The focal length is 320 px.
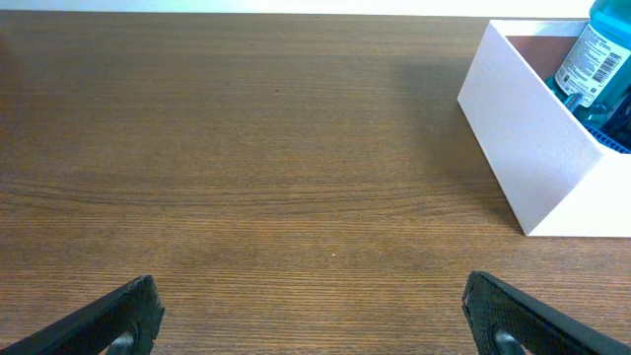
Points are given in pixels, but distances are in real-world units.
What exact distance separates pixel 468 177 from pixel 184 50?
40.6 cm

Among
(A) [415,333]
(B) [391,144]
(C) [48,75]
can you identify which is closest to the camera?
(A) [415,333]

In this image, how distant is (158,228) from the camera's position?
258 millimetres

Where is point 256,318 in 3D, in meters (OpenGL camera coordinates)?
(-0.040, -0.093, -0.213)

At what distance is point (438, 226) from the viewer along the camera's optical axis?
263 mm

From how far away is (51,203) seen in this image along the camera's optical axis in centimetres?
27.1

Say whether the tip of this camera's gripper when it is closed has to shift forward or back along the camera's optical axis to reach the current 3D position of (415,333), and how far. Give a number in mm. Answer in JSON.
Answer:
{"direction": "forward", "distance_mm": 112}

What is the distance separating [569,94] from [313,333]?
334mm

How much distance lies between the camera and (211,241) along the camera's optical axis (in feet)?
0.82

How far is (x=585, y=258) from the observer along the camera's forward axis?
24.5 cm

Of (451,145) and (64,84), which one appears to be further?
(64,84)

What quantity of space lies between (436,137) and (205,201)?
23.9cm

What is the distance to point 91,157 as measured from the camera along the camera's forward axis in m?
0.31

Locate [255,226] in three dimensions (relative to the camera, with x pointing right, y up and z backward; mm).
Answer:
(-50, -39, -261)

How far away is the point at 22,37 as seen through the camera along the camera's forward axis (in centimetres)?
47.1

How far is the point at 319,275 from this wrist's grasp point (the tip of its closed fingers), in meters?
0.14

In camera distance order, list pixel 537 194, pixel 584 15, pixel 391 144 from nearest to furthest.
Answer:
pixel 537 194 → pixel 391 144 → pixel 584 15

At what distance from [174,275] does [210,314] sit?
4.2 cm

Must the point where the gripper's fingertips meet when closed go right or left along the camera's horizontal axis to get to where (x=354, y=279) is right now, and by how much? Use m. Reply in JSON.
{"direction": "right", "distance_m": 0.028}

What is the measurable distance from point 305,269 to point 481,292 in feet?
0.53

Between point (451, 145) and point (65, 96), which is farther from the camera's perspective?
point (65, 96)

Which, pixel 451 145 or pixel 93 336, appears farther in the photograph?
pixel 451 145

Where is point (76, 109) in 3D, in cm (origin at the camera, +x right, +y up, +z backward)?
(-27.2, 7.8, -35.8)

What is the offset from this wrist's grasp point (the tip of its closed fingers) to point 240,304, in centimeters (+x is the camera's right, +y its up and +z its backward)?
(-5.2, -5.2, -12.3)

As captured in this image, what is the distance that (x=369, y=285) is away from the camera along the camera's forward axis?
229 mm

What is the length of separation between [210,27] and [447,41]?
1.209 ft

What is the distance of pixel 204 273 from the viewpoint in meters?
0.23
